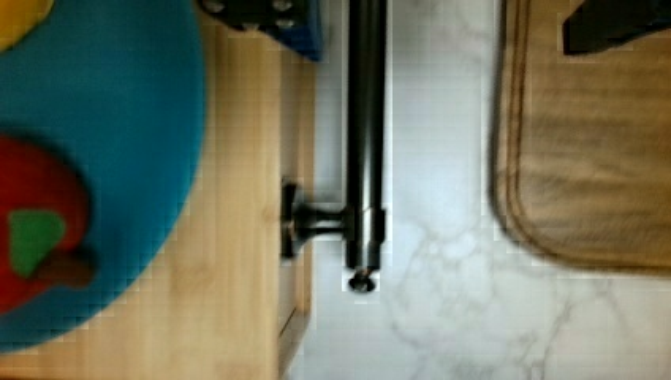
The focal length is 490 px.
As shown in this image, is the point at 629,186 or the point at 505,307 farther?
the point at 505,307

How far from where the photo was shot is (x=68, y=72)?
0.753 feet

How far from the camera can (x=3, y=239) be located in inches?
6.76

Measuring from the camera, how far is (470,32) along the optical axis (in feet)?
1.133

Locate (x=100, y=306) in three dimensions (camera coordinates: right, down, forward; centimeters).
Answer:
(-10.6, 5.3, 21.5)

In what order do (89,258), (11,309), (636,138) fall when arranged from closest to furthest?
(11,309) < (89,258) < (636,138)

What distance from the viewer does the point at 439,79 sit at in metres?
0.348

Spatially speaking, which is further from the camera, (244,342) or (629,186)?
(629,186)

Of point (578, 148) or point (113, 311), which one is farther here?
point (578, 148)

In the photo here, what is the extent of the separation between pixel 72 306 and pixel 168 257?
4.5cm

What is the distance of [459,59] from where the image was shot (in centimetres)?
34.7

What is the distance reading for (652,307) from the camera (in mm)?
344

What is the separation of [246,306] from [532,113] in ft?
0.740

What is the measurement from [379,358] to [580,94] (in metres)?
0.232

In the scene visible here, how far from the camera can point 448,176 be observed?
1.150 ft

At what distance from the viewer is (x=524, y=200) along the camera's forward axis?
33.2 cm

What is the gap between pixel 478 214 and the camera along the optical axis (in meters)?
0.350

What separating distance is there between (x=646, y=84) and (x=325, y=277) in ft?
0.838

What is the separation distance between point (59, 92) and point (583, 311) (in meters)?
0.352

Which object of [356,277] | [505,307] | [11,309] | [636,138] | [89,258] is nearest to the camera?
[11,309]

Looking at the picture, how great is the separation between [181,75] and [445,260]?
22.6 cm

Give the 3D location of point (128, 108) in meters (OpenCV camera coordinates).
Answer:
(-0.100, -0.036, 0.228)

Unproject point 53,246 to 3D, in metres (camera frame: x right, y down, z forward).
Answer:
(-0.114, 0.024, 0.193)
